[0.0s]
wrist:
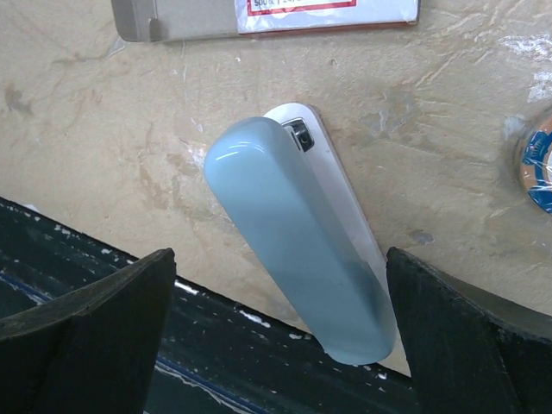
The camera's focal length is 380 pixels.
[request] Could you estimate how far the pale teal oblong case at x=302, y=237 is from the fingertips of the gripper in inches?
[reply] 1.3 inches.
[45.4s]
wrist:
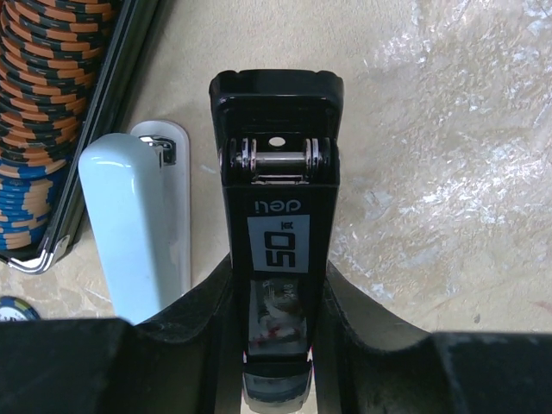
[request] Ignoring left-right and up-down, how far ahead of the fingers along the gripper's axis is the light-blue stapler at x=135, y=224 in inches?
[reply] 0.8 inches.
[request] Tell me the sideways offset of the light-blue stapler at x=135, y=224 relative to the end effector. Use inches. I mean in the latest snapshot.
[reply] Left: 2.3 inches.
